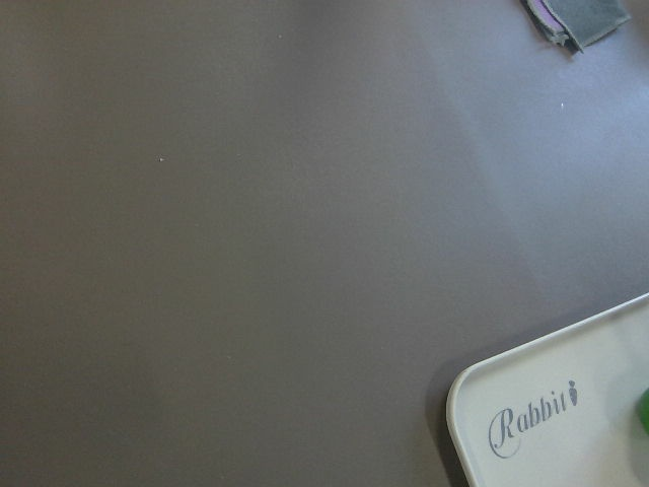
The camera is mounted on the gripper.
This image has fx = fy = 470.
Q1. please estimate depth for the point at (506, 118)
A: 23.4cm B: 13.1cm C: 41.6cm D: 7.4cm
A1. C

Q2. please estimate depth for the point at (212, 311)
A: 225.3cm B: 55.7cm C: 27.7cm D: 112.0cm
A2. C

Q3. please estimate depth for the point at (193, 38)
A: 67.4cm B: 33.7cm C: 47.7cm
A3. B

